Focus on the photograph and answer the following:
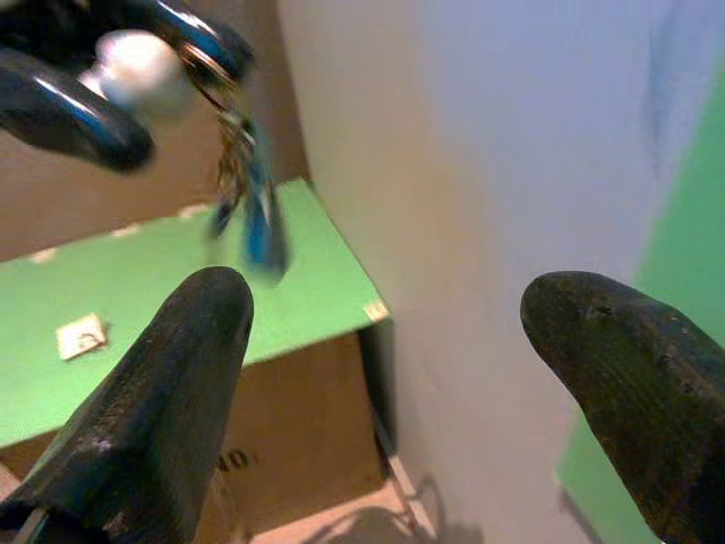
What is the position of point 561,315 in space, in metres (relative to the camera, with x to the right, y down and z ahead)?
(0.038, 0.009, 0.087)

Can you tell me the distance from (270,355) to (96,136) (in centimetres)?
44.7

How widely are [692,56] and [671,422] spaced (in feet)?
0.38

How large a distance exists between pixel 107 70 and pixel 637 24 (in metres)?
0.16

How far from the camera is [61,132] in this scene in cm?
12.7

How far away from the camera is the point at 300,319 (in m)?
0.58

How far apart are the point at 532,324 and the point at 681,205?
8.5 cm

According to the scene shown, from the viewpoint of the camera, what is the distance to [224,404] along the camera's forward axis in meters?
0.08

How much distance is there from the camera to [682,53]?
0.432 feet

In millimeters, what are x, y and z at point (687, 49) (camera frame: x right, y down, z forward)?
(92, -62, 130)

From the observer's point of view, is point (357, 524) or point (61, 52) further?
point (357, 524)

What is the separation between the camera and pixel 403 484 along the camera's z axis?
2.611 ft

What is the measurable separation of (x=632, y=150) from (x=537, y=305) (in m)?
0.10

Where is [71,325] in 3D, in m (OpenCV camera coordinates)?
(-0.393, 0.078, 0.615)

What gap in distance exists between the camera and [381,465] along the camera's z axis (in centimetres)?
82.5

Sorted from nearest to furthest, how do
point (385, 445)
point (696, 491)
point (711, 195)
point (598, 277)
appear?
1. point (696, 491)
2. point (598, 277)
3. point (711, 195)
4. point (385, 445)

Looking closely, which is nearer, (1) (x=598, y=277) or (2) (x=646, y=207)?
(1) (x=598, y=277)

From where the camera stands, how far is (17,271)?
0.78 m

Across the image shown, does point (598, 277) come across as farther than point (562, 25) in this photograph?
No

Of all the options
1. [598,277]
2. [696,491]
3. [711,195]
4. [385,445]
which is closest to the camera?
[696,491]

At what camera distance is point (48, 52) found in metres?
0.16

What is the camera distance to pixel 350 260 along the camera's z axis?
0.67 meters

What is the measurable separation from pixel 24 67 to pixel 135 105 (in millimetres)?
29
